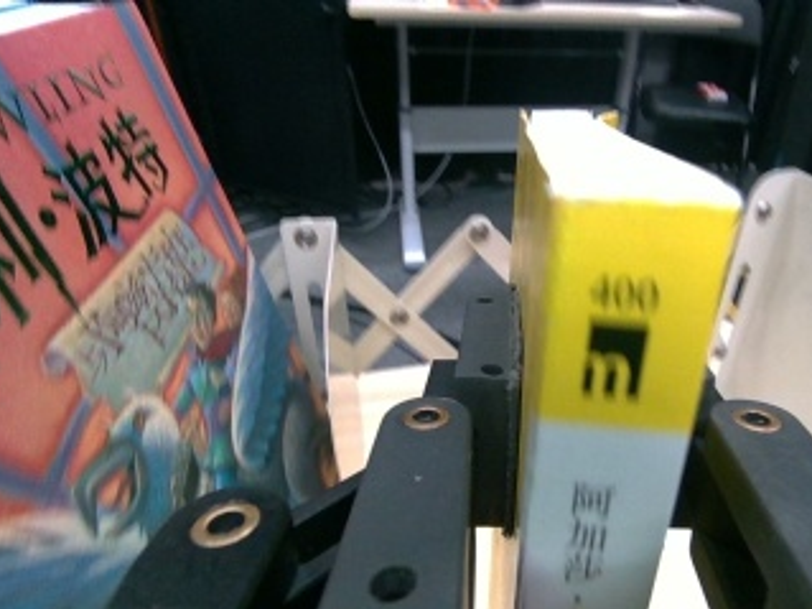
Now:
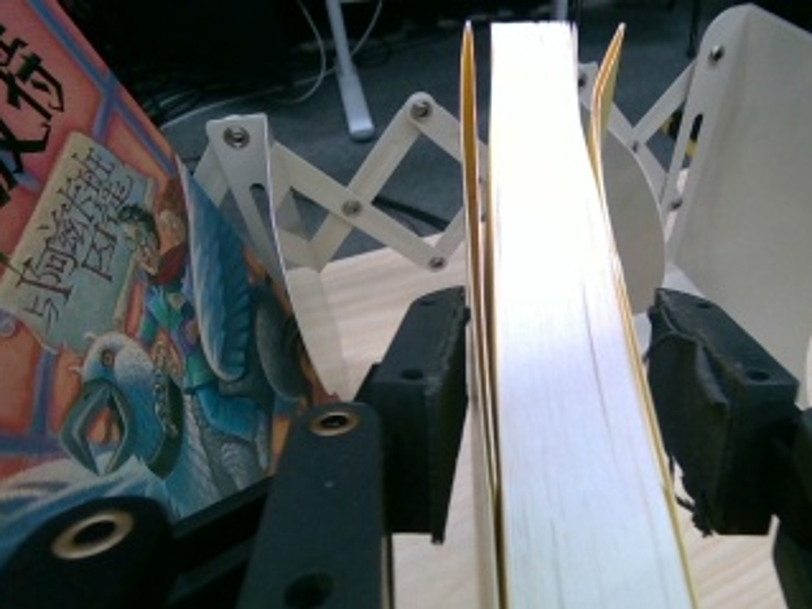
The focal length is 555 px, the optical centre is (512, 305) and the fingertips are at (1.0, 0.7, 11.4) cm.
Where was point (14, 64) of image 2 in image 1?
[135, 148]
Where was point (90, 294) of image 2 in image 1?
[141, 354]
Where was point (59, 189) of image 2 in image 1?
[141, 255]
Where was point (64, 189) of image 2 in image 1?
[146, 256]
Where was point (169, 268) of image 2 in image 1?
[218, 346]
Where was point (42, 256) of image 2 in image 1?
[109, 310]
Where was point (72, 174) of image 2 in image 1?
[156, 245]
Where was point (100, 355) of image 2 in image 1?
[134, 415]
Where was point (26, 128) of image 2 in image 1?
[129, 199]
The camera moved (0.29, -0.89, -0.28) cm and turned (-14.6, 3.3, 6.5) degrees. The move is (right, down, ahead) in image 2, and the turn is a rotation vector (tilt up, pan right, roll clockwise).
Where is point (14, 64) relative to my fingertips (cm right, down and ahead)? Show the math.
Match in image 1: (135, 148)
Lens distortion: small
Without the rotation = (135, 148) rotated by (14.6, -3.3, -6.5) degrees = (15, 23)
Disparity in y = 23 - 64 = -41 px
Pixels from centre = 23 - 305 = -282 px
Depth = (focal length * move down - pixels from centre * move ahead) / disparity = (555 * (-0.89) - (-282) * (-0.28)) / (-41) = (-493.95 - 78.96) / (-41) = -572.91 / (-41) = 14.0 cm
Right of the camera = (x - centre x) * depth / focal length = (14 - 512) * 14.0 / 555 = -12.6 cm
Down from the camera = (y - centre y) * depth / focal length = (64 - 305) * 14.0 / 555 = -6.1 cm
From the fingertips = (right, down, depth) - fingertips = (-12.6, -6.1, 14.0) - (1.0, 0.7, 11.4) = (-13.6, -6.8, 2.6) cm
Would the fingertips close on that exact spot? no
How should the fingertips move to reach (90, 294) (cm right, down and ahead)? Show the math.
Match in image 1: (141, 354)
Lens distortion: small
Without the rotation = (141, 354) rotated by (14.6, -3.3, -6.5) degrees = (93, 257)
Disparity in y = 257 - 294 = -37 px
Pixels from centre = 257 - 305 = -48 px
Depth = (focal length * move down - pixels from centre * move ahead) / disparity = (555 * (-0.89) - (-48) * (-0.28)) / (-37) = (-493.95 - 13.44) / (-37) = -507.39 / (-37) = 13.7 cm
Right of the camera ≈ -10.6 cm
Down from the camera ≈ -0.3 cm
From the fingertips = (right, down, depth) - fingertips = (-10.6, -0.3, 13.7) - (1.0, 0.7, 11.4) = (-11.6, -1.0, 2.3) cm
Would the fingertips close on that exact spot? no
